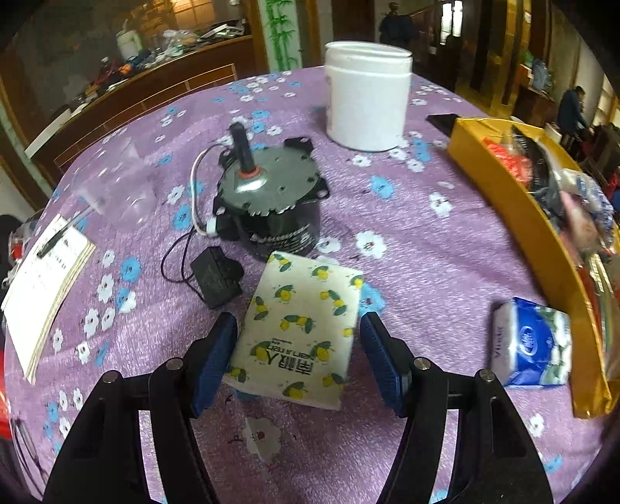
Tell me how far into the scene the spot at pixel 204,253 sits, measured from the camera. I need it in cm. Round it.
Its depth is about 13 cm.
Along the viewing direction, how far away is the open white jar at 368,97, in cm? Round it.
Somewhere near 17 cm.
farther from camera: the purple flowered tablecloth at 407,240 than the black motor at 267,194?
Yes.
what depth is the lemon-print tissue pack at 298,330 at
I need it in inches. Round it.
That's 4 in.
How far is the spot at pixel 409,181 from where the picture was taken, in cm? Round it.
Roughly 18 cm from the viewpoint.
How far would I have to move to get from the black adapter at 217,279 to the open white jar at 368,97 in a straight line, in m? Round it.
About 0.19 m apart.
